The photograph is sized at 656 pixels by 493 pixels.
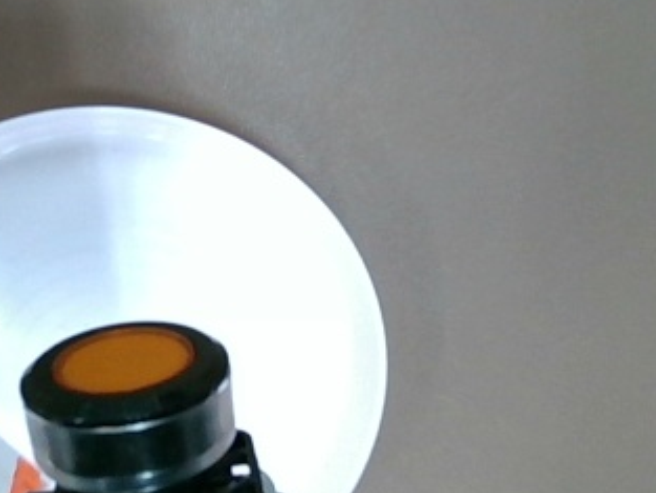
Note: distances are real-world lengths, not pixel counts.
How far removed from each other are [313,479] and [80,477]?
0.172 meters

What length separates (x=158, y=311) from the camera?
0.264 meters

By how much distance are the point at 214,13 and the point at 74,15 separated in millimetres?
42

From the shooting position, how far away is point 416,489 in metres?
0.315

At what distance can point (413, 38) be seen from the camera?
0.263 m

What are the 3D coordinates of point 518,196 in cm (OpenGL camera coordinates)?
(6.4, 1.7, -28.9)

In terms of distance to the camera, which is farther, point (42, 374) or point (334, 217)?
point (334, 217)

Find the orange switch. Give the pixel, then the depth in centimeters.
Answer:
(130,403), 12.9 centimeters

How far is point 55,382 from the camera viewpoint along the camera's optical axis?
0.445ft

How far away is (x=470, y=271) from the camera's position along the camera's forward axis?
0.962 feet

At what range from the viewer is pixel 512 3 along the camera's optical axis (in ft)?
0.880

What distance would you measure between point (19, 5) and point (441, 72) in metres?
0.134

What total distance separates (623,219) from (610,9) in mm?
73

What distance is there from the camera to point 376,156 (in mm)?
272

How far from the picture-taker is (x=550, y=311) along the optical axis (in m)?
0.306

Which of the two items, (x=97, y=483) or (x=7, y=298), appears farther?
(x=7, y=298)

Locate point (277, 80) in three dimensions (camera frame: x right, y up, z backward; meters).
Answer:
(-0.016, 0.052, -0.256)

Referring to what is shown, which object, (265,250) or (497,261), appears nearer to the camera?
(265,250)

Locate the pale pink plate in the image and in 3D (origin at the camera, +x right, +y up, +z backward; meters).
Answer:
[164,204], at (-0.052, 0.013, -0.254)
